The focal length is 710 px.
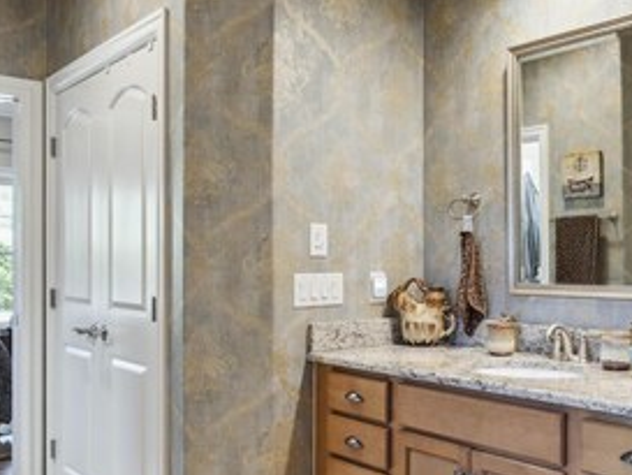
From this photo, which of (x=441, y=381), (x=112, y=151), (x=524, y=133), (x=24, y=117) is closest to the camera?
(x=441, y=381)

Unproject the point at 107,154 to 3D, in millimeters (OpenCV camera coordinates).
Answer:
(-820, -340, 3198)

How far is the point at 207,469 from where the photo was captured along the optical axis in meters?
2.56

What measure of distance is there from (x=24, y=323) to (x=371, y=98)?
6.85ft

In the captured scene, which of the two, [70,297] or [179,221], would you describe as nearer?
[179,221]

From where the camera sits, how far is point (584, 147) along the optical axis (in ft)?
7.63

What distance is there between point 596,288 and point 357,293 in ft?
3.02

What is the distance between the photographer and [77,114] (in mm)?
3522

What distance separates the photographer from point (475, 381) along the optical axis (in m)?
1.94

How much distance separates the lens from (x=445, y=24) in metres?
2.90

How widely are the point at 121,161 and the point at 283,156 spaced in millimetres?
808

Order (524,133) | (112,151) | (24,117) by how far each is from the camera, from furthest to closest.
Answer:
1. (24,117)
2. (112,151)
3. (524,133)

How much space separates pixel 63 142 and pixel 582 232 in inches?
98.0

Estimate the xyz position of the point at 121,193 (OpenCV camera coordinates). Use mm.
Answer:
(-739, -172, 3078)

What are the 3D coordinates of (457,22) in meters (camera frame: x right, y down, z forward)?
(0.58, -0.87, 2.84)

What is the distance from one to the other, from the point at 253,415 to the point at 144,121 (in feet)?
3.85

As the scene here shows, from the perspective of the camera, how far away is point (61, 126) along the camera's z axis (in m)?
3.71

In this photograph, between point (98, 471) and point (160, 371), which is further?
point (98, 471)

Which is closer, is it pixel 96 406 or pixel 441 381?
pixel 441 381

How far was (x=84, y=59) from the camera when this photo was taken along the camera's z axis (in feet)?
11.0

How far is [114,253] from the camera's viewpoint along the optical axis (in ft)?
10.3

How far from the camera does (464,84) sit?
110 inches

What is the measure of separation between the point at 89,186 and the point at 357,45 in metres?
1.36
